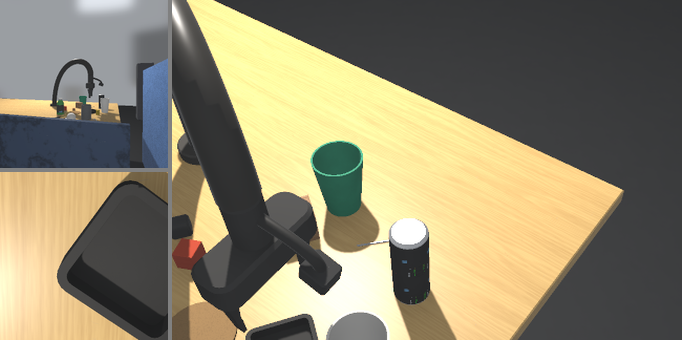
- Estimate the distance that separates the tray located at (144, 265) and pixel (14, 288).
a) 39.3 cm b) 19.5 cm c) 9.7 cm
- c)
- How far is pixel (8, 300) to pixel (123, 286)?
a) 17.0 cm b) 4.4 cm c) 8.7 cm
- c)
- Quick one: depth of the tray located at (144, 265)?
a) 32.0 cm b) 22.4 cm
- b)
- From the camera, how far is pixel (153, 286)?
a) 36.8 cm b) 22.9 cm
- b)
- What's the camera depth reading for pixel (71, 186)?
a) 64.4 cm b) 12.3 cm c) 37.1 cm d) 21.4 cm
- d)
